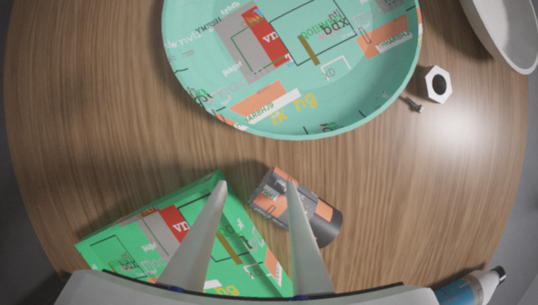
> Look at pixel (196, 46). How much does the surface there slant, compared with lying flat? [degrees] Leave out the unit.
26
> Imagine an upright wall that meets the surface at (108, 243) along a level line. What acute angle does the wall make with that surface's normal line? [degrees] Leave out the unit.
0
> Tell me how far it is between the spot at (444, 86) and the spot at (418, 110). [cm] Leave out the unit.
3.1
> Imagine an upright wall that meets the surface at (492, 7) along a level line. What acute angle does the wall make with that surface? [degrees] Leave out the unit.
90
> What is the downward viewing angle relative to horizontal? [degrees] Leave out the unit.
75
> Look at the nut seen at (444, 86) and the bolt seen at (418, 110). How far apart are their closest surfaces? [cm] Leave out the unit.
0.6
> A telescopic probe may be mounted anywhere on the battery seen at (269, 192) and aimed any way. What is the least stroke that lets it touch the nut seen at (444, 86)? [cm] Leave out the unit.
10.8
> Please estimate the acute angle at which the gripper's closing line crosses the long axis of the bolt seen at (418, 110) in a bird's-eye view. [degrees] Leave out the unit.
28
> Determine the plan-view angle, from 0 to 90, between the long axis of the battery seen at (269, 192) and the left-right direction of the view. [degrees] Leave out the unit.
35
